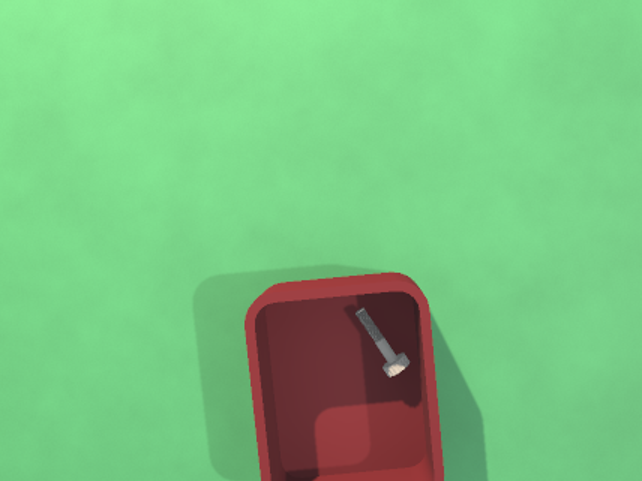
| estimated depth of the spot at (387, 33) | 36.6 centimetres |
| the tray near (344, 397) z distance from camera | 37.5 centimetres |
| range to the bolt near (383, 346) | 36.2 centimetres |
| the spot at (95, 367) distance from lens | 38.4 centimetres |
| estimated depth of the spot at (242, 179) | 37.4 centimetres |
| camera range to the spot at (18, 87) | 37.8 centimetres |
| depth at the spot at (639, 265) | 36.5 centimetres |
